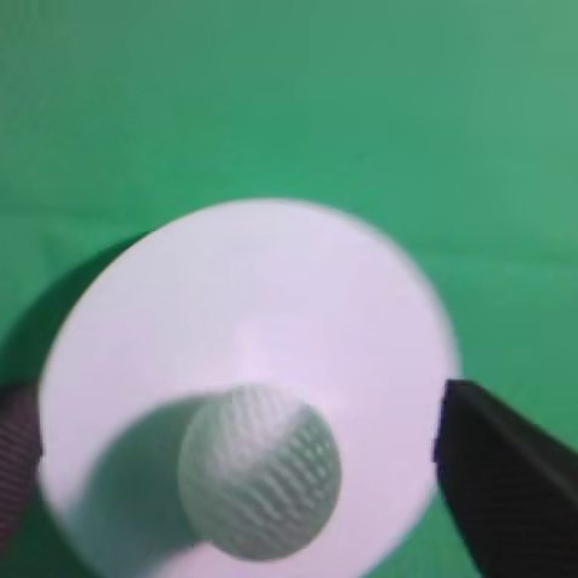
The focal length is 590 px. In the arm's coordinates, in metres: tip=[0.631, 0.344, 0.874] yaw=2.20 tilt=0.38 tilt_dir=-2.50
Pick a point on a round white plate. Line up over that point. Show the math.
Round white plate: pixel (258, 289)
Going straight down, the gripper lands at: (241, 377)
Offset right in the image ~ 0.006 m
Offset up in the image ~ 0.027 m
Image right, in the arm's axes = (cos(yaw), sin(yaw)) = (cos(2.20), sin(2.20)) = (-0.589, 0.808)
Image up, in the arm's axes = (-sin(yaw), cos(yaw)) = (-0.808, -0.589)
Move = offset right * image right + offset up * image up = 0.006 * (-0.589, 0.808) + 0.027 * (-0.808, -0.589) = (-0.025, -0.011) m
Target = tip + move = (0.631, 0.344) + (-0.025, -0.011) = (0.606, 0.333) m
Distance to move = sqrt((-0.025)**2 + (-0.011)**2) = 0.027 m
Lined up already (within 0.02 m)? 0.027 >= 0.02, so no
